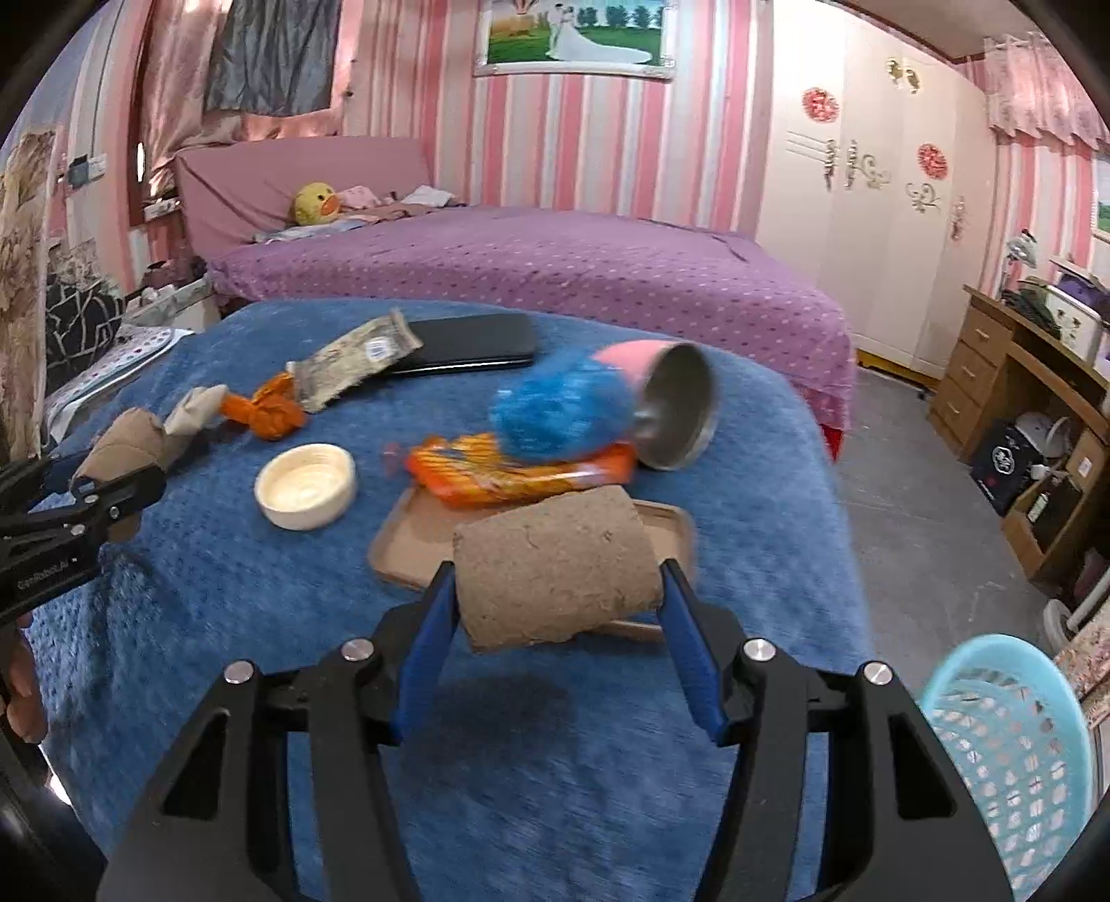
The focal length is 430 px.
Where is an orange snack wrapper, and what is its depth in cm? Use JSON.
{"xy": [464, 471], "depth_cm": 21.9}
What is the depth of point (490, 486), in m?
0.21
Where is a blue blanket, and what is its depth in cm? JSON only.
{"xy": [560, 771], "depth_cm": 12.0}
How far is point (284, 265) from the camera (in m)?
1.06
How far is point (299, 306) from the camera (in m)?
0.47
